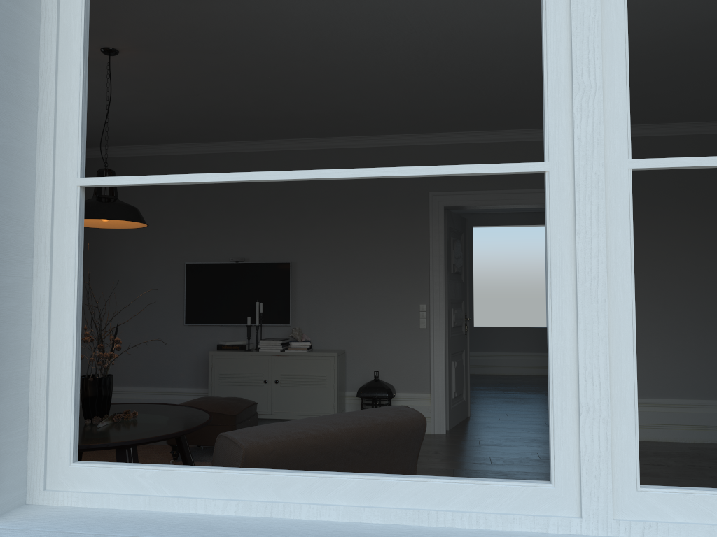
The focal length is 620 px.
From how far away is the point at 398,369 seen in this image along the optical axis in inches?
225

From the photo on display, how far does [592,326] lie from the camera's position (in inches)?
45.2

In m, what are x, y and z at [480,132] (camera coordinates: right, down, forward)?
(1.11, -1.20, 5.64)

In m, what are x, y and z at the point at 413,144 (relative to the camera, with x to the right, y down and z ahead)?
(0.51, -1.12, 5.79)

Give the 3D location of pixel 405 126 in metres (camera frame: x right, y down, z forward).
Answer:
(0.42, -1.22, 5.50)

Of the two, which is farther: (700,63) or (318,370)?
(318,370)

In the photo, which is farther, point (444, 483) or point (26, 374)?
point (26, 374)

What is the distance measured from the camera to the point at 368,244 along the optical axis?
229 inches

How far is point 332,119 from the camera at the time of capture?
526 cm

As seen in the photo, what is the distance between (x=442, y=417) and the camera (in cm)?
561

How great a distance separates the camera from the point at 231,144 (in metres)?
6.02

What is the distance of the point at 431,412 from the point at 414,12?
3.54 m

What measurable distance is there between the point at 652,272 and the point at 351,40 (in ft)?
11.3

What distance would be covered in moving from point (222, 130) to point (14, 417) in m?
4.63

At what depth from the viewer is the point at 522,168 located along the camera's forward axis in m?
1.19

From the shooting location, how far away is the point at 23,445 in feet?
4.25

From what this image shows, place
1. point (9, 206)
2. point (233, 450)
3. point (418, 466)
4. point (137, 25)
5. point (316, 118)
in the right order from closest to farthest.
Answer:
point (9, 206) → point (233, 450) → point (137, 25) → point (418, 466) → point (316, 118)

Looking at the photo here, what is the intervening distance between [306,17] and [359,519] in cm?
286

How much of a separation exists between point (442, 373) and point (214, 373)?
2.03m

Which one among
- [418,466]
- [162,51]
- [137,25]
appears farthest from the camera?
[418,466]

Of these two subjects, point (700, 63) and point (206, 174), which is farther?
point (700, 63)

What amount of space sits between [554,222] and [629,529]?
0.57 m

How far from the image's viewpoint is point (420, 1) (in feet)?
10.5
